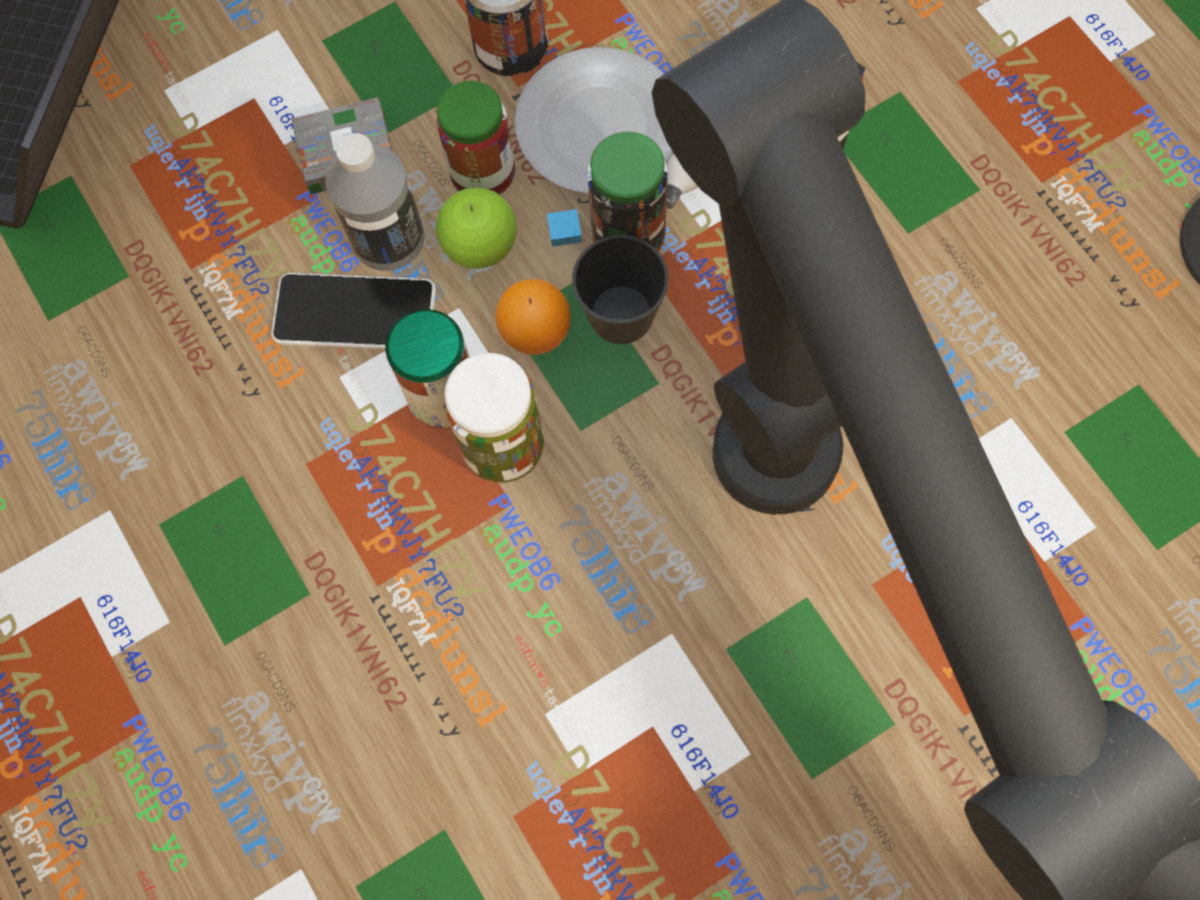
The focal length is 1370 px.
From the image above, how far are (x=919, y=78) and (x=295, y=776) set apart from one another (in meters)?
0.87

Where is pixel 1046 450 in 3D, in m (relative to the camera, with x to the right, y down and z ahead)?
(0.396, 0.000, 1.212)

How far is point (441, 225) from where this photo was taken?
4.055ft

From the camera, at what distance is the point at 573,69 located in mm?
1332

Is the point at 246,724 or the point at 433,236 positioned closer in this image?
the point at 246,724

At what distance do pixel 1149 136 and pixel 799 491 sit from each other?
50.6cm

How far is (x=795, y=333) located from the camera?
94.9 centimetres

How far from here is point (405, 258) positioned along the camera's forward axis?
1.27 meters

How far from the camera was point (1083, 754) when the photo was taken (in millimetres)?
700

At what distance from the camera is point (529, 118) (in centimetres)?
131.5

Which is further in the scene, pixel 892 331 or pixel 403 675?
pixel 403 675

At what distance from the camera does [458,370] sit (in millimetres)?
1105

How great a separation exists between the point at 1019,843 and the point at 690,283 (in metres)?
0.69

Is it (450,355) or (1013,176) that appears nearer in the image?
(450,355)

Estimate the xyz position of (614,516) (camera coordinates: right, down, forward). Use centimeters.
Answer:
(1.3, 5.9, 120.4)

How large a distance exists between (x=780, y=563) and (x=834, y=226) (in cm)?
48.4

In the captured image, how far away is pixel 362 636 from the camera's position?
1.18 meters

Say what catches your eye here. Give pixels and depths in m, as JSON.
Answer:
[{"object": "plate", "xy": [585, 110], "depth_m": 1.328}]
